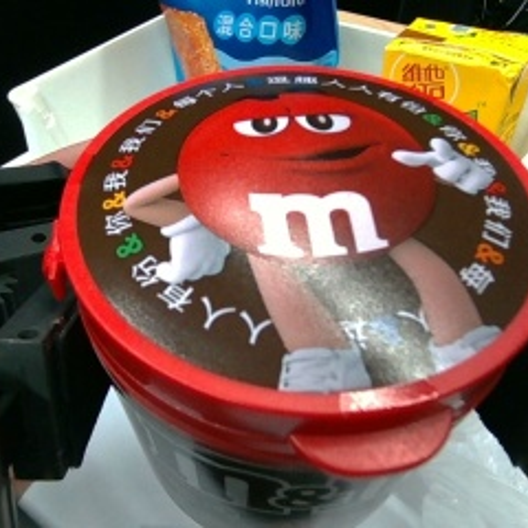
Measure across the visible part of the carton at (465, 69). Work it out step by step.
Physical span ≈ 6.8 cm
Edge pixels: (389, 43), (526, 91)
Apparent span = √((526 − 389)² + (91 − 43)²) = 145 px
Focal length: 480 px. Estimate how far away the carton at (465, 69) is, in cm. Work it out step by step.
Depth = focal length × physical span ÷ apparent span = 480 × 6.8 ÷ 145 = 22.5 cm
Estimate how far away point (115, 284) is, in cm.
6.1
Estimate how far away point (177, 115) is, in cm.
8.4
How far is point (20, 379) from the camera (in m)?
0.069
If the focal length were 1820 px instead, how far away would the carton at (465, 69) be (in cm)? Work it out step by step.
Depth = focal length × physical span ÷ apparent span = 1820 × 6.8 ÷ 145 = 85.4 cm
